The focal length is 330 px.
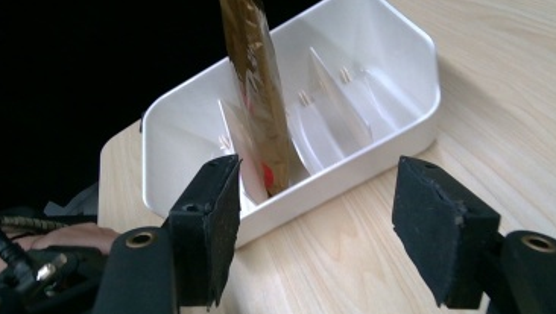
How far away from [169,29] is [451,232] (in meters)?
1.083

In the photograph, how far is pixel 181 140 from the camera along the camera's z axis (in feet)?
1.129

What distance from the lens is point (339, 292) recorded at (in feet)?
0.789

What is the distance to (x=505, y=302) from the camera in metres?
0.064

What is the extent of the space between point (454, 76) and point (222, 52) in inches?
36.58

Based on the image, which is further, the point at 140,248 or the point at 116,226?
the point at 116,226

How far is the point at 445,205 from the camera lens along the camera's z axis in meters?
0.074

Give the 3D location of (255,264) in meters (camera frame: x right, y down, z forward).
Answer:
(-0.019, 0.092, 0.283)

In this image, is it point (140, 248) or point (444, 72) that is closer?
point (140, 248)

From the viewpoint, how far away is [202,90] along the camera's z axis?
32.5cm

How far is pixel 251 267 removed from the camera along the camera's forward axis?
283 millimetres

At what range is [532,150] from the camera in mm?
238

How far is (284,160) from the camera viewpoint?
267 mm

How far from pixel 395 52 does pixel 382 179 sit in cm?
11.2

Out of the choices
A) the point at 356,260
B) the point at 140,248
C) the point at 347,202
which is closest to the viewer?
the point at 140,248

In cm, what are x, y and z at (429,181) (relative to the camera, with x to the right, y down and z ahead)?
(3.9, 0.6, 8.3)

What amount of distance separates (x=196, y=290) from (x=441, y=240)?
0.188 feet
